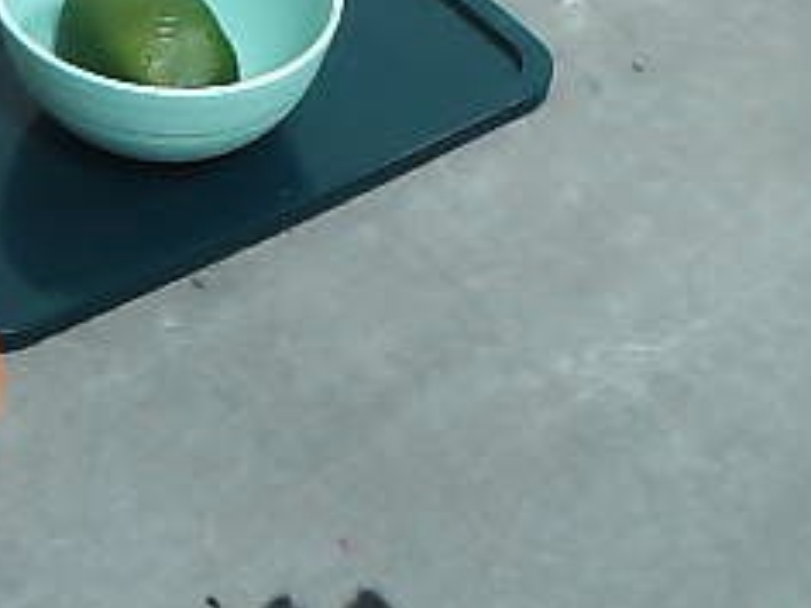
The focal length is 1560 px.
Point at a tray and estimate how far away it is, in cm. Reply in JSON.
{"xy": [46, 228], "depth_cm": 52.5}
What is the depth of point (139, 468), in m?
0.466
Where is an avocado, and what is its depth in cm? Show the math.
Position in the image: (139, 22)
Opposite edges: (66, 3), (224, 35)
Apparent size = sqrt((224 - 66)**2 + (35 - 3)**2) = 161 px
Real size ~ 5.7 cm
Depth = focal length * real size / apparent size = 1560 * 5.7 / 161 = 55.2 cm
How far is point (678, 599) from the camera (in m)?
0.455
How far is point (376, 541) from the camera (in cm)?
45.7
